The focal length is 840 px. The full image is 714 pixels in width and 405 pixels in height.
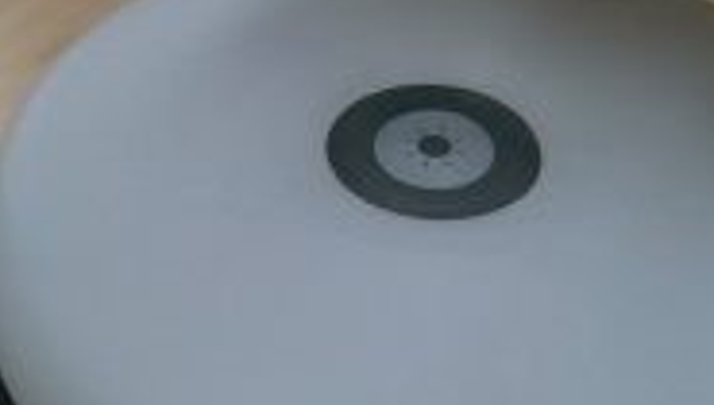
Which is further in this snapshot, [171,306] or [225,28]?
[225,28]

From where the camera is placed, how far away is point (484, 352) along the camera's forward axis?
5.6 centimetres

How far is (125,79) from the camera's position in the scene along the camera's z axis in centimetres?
7.4

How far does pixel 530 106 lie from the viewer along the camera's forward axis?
0.073 meters

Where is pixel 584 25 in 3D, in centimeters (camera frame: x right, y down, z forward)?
(2.2, -1.7, 8.2)

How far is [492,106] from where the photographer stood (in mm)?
73

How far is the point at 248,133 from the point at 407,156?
1.3 centimetres

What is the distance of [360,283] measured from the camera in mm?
60

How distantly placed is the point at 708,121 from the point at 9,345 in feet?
0.196

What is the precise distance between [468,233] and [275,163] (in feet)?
0.054

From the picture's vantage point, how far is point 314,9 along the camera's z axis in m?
0.081

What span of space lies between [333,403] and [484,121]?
29 mm

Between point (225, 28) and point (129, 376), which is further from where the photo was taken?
point (225, 28)

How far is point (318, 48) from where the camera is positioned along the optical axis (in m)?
0.077

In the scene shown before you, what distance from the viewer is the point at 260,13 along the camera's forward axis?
0.264 feet

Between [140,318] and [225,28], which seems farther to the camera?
[225,28]

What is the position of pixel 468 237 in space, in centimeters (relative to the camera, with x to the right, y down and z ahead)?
(0.8, 0.3, 6.3)

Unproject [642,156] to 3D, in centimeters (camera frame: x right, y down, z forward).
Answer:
(2.3, -0.4, 7.0)

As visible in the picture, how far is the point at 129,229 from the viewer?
0.205 ft

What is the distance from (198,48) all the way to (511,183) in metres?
0.031
